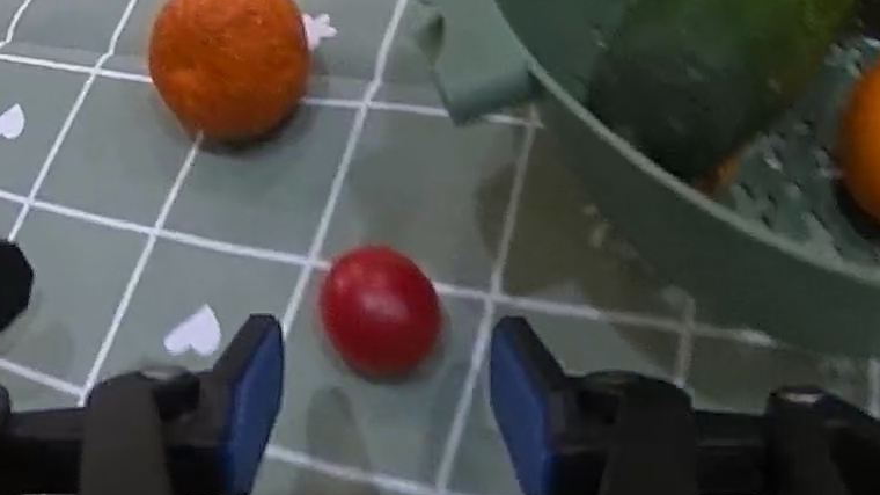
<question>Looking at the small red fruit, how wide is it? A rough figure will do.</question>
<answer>3 centimeters</answer>
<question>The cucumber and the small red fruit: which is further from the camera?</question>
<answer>the small red fruit</answer>
